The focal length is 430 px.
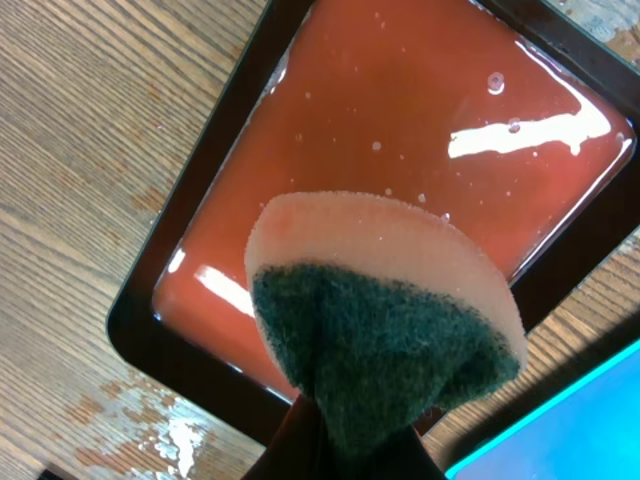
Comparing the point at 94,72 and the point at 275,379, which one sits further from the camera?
the point at 275,379

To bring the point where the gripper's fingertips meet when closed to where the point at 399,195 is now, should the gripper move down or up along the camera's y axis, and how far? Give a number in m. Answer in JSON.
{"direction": "up", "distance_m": 0.058}

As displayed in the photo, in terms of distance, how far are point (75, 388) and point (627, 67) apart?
39.1 cm

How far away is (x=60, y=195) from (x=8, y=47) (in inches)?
3.37

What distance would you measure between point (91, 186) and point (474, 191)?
8.91 inches

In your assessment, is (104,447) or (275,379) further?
(104,447)

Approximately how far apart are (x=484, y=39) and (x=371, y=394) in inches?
7.59

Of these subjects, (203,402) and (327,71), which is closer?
(327,71)

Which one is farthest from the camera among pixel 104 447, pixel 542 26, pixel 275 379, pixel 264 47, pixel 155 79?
pixel 104 447

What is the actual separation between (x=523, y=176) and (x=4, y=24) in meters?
0.294

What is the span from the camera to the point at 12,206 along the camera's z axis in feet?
0.942

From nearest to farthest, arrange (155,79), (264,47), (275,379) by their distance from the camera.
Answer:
(264,47) → (155,79) → (275,379)

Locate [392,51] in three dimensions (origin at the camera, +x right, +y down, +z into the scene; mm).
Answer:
(36, -93, 211)

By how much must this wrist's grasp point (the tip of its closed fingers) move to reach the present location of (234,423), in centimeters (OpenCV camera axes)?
(-5.6, 7.6, 16.7)

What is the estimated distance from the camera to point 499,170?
0.220 metres

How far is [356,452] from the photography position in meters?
0.065

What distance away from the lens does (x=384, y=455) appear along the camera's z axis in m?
0.060

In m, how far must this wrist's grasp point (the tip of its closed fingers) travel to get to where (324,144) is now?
0.162

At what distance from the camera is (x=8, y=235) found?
29.6 cm

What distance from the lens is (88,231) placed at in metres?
0.284

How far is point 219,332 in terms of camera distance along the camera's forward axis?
285 mm

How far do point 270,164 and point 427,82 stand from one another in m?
0.093

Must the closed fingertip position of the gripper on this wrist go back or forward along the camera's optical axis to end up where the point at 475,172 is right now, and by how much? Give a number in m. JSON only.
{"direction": "forward", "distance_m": 0.128}

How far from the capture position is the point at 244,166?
244 millimetres

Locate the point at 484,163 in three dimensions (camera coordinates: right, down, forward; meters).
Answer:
(0.086, -0.040, 0.220)

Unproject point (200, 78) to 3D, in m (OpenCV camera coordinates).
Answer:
(-0.064, -0.088, 0.238)

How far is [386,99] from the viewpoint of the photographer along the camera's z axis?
0.718ft
